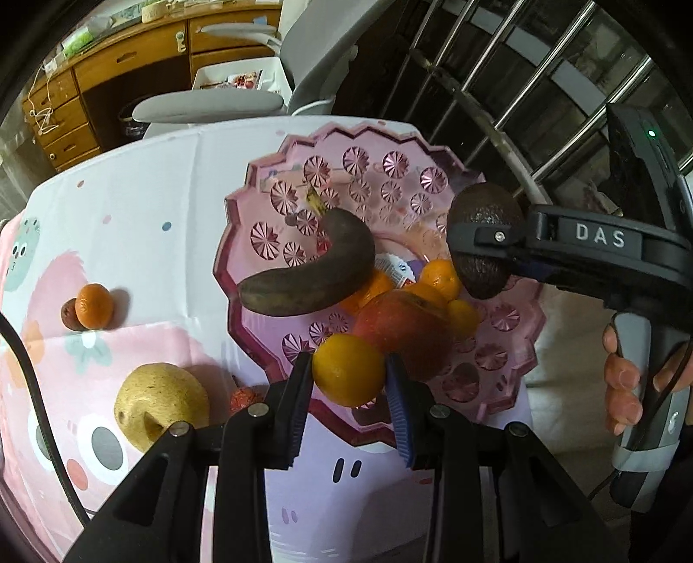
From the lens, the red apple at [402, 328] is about 14.2 centimetres away.
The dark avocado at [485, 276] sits 14.2 centimetres from the camera.
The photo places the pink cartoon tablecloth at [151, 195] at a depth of 22.0 centimetres.
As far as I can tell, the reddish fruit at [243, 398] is 16.1 centimetres from the camera.
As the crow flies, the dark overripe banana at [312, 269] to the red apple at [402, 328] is 6.0 centimetres.
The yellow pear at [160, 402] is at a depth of 12.0 centimetres.
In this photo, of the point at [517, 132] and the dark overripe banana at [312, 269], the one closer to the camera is the dark overripe banana at [312, 269].
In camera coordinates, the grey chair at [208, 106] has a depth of 26.4 centimetres.
